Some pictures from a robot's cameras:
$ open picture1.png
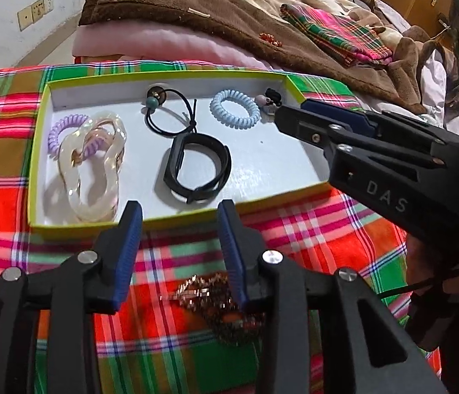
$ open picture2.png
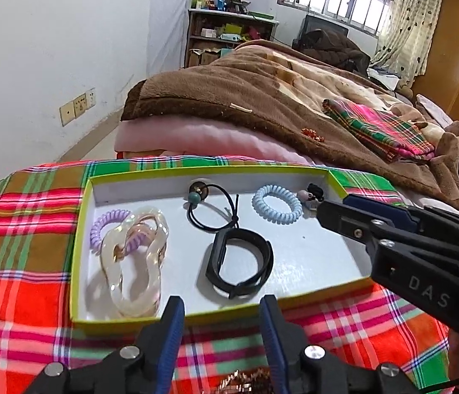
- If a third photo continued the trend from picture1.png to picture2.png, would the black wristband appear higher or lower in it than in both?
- lower
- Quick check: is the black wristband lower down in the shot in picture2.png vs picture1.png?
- yes
